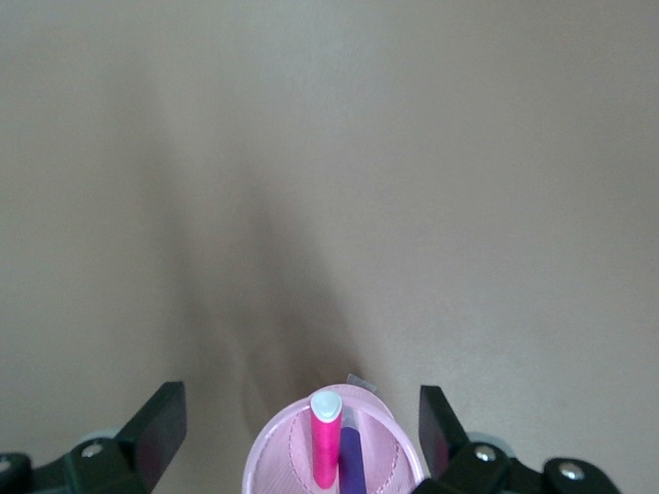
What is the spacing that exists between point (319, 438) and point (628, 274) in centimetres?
25.7

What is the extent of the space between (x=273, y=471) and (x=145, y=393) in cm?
14.3

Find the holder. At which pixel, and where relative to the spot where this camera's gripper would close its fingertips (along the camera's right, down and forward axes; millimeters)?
(269, 455), offset (-22, 49, 44)

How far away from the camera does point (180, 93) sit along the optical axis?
0.355 metres

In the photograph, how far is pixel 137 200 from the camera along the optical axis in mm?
336

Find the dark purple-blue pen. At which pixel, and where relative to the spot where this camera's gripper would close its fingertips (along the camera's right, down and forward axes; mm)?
[351, 461], offset (21, 55, 50)

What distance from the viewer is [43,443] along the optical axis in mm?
299

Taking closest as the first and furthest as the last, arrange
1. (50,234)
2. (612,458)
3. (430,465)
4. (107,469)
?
(107,469)
(430,465)
(612,458)
(50,234)

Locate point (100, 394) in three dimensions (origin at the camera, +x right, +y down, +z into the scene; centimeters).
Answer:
(-17.8, 11.2, 30.3)

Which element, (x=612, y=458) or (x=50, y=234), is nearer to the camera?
(x=612, y=458)

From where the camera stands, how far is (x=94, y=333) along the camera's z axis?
1.029 ft

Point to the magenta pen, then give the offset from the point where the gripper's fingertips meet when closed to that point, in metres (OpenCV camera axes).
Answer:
(325, 449), offset (0.008, 0.042, 0.037)

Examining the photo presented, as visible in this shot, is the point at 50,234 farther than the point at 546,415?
Yes

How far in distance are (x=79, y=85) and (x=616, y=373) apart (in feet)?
1.654

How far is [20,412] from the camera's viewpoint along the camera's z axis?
0.305m

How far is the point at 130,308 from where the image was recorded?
316 mm

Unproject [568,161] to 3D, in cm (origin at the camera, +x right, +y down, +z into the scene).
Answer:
(18.9, -7.0, 31.5)

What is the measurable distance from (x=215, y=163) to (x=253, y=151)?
34 millimetres

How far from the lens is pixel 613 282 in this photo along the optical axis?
29.3 cm

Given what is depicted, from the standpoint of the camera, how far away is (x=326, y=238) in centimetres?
31.7
